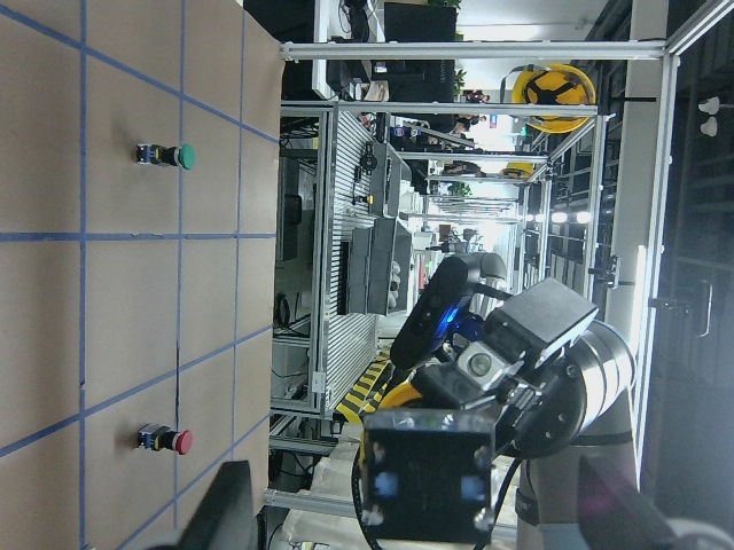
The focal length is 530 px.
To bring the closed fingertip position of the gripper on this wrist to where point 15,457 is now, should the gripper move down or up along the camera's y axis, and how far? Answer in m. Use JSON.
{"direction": "down", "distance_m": 0.147}

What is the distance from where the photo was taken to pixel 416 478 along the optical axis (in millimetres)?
221

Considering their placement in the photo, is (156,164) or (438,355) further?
(156,164)

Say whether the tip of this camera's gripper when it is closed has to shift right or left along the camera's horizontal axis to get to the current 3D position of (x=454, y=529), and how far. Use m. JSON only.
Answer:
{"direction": "right", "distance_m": 0.022}

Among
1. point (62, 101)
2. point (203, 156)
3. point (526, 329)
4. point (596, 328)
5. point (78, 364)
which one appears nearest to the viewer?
point (526, 329)

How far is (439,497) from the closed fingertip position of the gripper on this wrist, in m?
0.071

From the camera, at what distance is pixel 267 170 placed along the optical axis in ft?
3.865

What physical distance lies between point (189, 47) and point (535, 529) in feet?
2.714

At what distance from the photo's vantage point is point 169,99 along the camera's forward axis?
80.8cm

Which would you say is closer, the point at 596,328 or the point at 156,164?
the point at 596,328

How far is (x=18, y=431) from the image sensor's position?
59.1 centimetres

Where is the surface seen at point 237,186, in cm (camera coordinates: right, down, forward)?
(-26.5, -17.4, 104.9)

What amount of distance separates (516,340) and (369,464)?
0.109 m

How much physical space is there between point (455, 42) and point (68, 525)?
3.540 feet

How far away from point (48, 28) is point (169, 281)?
39.1 centimetres

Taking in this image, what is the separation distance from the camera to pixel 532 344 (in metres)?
0.282

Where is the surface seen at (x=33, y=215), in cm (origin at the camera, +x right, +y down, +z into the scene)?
(-37.6, -6.5, 58.8)

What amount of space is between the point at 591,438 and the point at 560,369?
0.365 feet

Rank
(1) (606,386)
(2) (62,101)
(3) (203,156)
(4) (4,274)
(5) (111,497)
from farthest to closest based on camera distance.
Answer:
(3) (203,156), (5) (111,497), (2) (62,101), (4) (4,274), (1) (606,386)

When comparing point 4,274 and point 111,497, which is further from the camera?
point 111,497

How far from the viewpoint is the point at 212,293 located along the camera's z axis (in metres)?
0.991

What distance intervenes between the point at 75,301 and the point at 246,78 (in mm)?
583

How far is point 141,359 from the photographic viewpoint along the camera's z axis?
79.9 cm

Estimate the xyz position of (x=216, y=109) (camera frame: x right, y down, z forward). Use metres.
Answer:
(-0.276, -0.292, 0.939)

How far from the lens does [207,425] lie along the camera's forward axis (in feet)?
3.315

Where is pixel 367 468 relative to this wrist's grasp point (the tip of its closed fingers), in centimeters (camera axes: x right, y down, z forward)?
(-1.4, 2.4, 6.4)

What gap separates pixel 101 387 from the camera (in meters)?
0.717
